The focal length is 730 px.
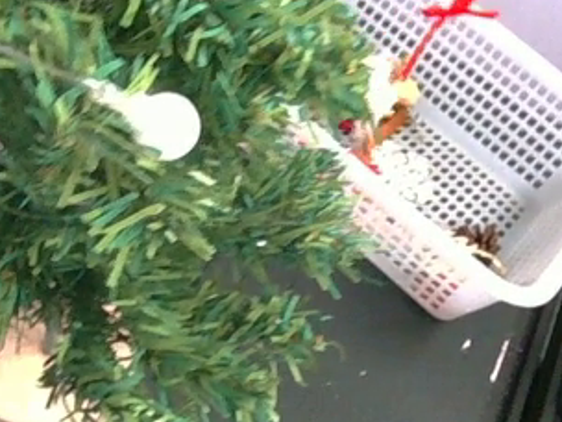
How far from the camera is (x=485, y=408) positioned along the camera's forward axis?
0.524 meters

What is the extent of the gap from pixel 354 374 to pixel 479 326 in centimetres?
12.6

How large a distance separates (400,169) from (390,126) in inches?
1.69

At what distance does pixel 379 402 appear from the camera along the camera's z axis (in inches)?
19.67

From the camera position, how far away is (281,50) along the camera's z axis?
187mm

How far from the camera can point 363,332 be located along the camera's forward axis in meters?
0.532

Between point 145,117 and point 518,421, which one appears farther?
point 518,421

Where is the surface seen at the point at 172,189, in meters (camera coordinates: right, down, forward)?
(-0.027, -0.005, 0.183)

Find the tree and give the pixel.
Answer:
[12,91]

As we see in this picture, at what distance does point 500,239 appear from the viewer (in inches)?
24.65

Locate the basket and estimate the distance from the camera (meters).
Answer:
[546, 191], 0.655 meters

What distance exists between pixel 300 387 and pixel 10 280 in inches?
10.19

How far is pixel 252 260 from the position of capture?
0.851ft

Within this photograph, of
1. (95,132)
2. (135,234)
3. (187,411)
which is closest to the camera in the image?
(95,132)

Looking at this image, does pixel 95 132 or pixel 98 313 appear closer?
pixel 95 132

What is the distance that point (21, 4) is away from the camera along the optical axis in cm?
18.4

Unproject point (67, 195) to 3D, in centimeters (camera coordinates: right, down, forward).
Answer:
(-4.7, -0.3, 16.3)

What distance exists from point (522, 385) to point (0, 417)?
14.74 inches

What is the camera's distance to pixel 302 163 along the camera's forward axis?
11.67 inches
